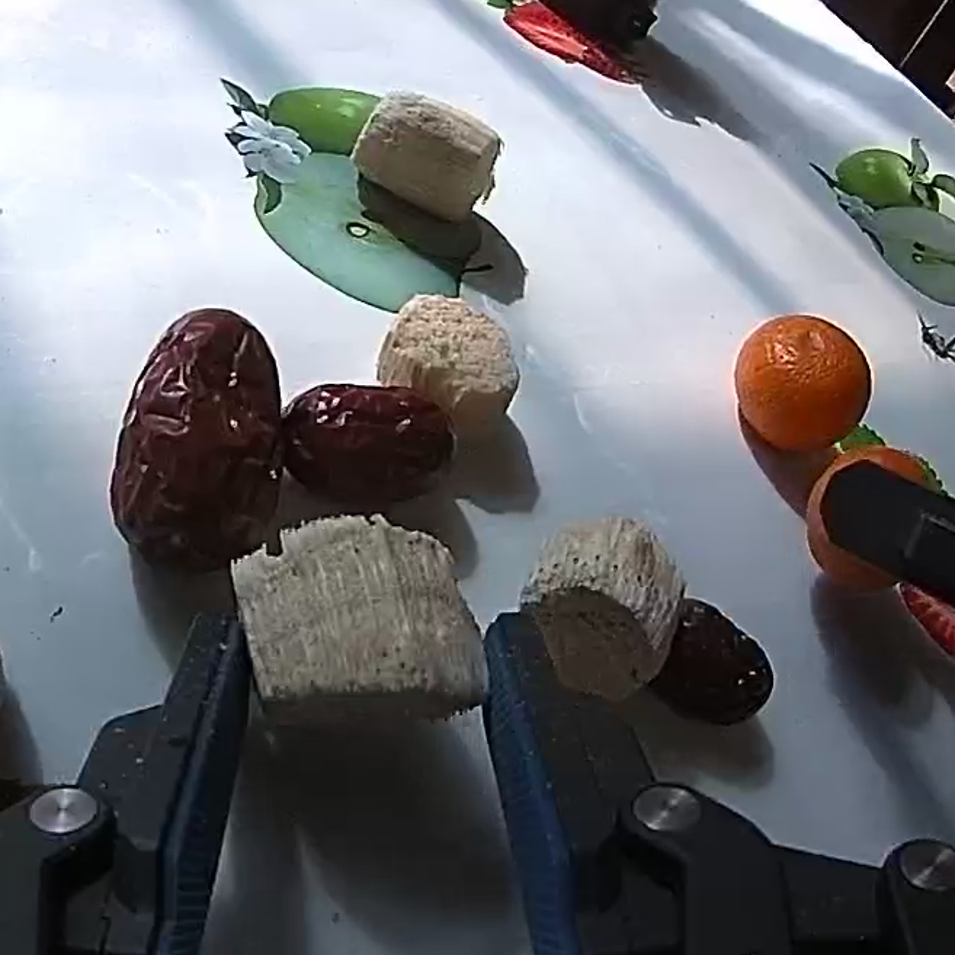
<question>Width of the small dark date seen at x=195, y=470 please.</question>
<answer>2.5 cm</answer>
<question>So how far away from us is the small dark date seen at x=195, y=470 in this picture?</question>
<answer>12.5 cm</answer>
